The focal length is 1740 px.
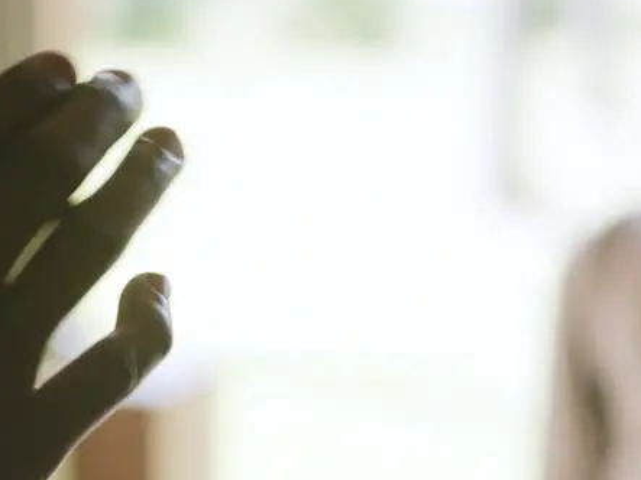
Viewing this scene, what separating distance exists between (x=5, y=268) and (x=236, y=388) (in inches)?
161

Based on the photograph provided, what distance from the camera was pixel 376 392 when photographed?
14.5 feet

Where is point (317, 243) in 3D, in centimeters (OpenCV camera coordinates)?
(-1, 1, 432)

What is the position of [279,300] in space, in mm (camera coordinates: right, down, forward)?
(-102, 151, 4387)

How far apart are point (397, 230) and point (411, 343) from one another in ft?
1.04

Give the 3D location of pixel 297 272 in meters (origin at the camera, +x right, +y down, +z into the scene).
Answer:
(-0.06, 0.08, 4.36)

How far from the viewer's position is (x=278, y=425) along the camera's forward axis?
4.46 meters

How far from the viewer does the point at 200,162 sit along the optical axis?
4.33m

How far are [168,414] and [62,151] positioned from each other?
1.41 metres

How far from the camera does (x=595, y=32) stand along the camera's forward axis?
3839mm

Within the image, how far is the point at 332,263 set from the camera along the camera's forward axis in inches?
170

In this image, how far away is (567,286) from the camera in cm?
154

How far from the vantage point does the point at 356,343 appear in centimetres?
441

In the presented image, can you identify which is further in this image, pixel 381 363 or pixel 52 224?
pixel 381 363

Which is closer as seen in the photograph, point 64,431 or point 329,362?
point 64,431

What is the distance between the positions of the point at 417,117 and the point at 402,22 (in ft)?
0.74

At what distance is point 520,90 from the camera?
3.92m

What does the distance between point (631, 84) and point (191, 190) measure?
3.72 feet

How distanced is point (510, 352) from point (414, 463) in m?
0.36

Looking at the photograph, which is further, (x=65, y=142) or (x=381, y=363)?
(x=381, y=363)

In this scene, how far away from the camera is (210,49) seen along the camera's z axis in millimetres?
4242
